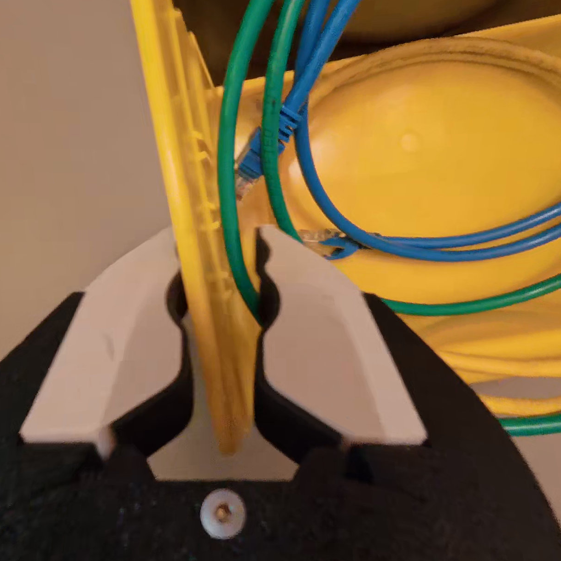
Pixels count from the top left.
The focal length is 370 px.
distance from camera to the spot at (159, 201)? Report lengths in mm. ~190 mm.
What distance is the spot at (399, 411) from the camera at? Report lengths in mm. ~72 mm.
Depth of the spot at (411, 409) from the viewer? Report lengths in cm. ~7.2 cm.
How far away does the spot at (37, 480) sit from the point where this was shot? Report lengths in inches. ~2.1 in.
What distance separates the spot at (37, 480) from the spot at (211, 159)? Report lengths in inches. ~4.1 in.
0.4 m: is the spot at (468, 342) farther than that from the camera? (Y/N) N.
